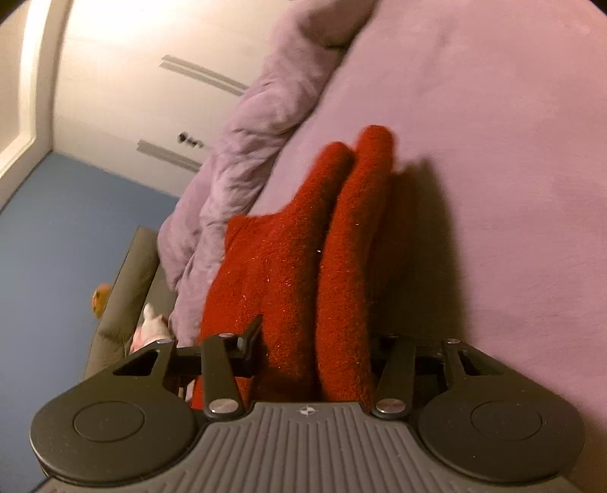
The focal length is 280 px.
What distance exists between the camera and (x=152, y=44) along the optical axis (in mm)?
1305

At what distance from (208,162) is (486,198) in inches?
44.41

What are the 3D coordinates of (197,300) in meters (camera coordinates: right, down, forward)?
(-0.376, 0.143, 0.896)

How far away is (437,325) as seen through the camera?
14.0cm

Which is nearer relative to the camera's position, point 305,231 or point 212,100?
point 305,231

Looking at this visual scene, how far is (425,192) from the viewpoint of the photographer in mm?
183

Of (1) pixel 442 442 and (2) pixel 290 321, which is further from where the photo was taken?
(2) pixel 290 321

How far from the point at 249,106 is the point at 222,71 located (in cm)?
129.7

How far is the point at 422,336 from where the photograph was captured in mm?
147

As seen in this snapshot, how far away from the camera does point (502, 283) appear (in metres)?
0.111

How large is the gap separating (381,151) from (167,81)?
213.9 centimetres

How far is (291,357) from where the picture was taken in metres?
0.097

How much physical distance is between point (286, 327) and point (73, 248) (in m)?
2.304

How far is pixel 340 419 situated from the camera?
53 millimetres

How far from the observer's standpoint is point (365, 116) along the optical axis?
1.035 feet

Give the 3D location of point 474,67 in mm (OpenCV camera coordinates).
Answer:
(130, -149, 154)

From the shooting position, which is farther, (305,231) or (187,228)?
(187,228)

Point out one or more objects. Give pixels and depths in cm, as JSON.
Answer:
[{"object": "red knitted garment", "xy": [303, 258], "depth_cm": 11.3}, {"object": "blue floor", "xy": [68, 228], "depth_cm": 160.9}]
